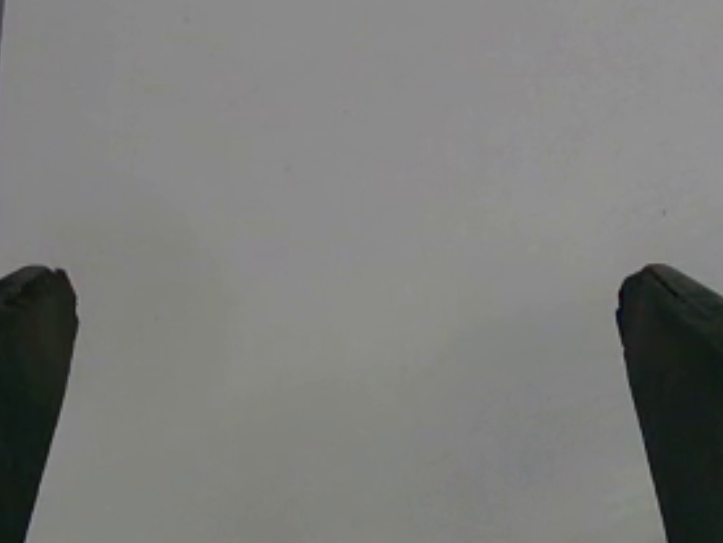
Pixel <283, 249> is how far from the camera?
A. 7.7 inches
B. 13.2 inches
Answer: B
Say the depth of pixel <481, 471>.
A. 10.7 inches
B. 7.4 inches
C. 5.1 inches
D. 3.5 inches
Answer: A
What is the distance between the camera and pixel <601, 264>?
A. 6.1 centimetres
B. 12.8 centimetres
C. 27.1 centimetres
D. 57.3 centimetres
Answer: C
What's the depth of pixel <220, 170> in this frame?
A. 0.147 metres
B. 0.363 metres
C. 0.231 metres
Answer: B
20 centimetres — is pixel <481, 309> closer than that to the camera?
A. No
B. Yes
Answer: A
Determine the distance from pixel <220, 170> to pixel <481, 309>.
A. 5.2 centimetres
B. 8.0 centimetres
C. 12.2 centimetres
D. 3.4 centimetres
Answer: C
